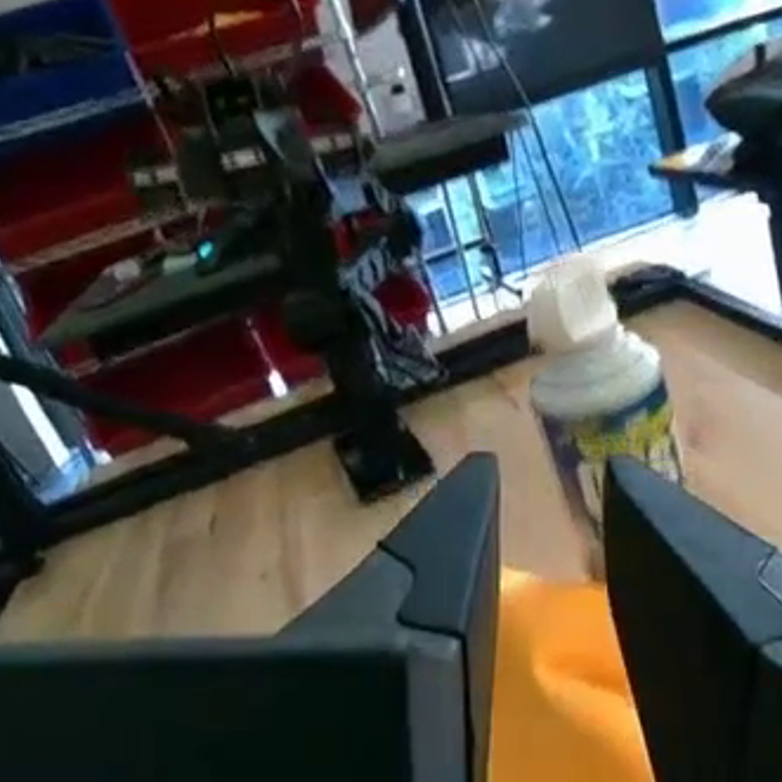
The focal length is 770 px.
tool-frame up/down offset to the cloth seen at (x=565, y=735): Down by 20.4 centimetres.
